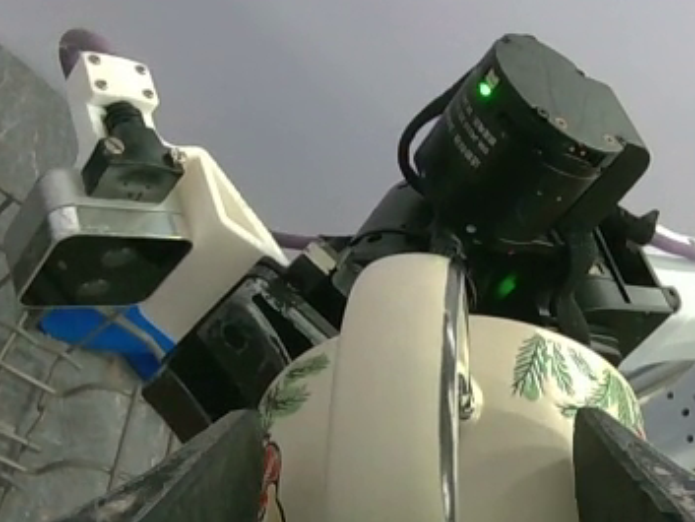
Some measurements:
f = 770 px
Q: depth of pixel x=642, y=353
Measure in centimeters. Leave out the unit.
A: 34.8
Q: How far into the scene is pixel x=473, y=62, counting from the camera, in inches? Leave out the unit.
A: 27.7
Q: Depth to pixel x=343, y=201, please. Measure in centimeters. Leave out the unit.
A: 80.9
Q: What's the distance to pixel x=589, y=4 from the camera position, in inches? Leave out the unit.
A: 26.2
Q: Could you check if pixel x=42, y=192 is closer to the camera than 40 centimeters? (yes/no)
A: yes
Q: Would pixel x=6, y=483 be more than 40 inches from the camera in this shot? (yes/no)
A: no
